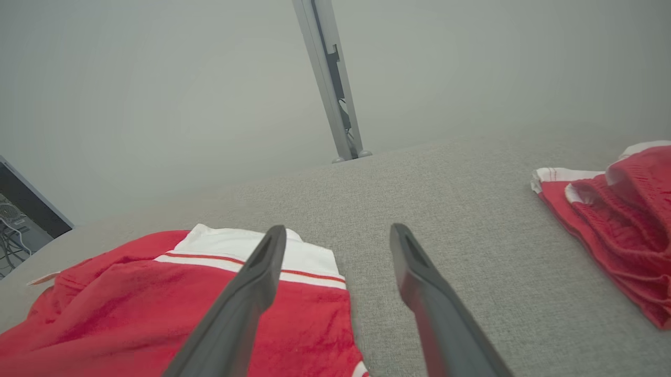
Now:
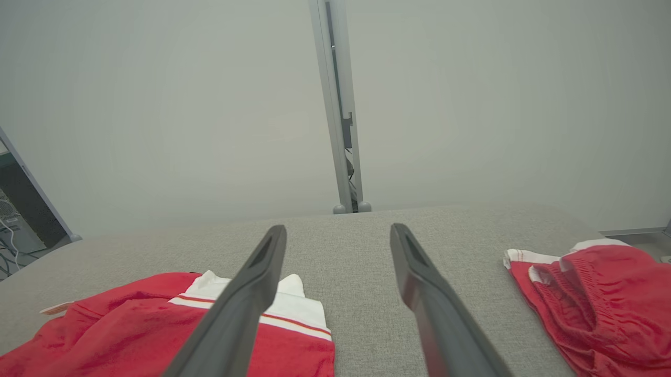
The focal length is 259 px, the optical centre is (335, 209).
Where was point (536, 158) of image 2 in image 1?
[555, 74]
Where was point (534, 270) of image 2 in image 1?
[572, 189]
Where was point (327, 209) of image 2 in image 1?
[324, 159]
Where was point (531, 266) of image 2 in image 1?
[568, 184]
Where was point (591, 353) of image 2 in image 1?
[662, 279]
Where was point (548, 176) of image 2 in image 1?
[569, 94]
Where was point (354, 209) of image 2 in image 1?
[355, 160]
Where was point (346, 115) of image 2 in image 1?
[330, 49]
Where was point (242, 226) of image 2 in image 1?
[230, 189]
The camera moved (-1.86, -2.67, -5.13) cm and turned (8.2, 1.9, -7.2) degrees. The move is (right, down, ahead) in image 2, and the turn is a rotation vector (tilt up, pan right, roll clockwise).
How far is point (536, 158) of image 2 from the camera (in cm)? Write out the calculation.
In image 1: (555, 74)
Lens distortion: too large to triangulate
Depth by eye ≈ 66.7 cm
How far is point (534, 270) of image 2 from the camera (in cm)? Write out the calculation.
In image 1: (572, 189)
Lens distortion: too large to triangulate
Depth by eye ≈ 27.6 cm
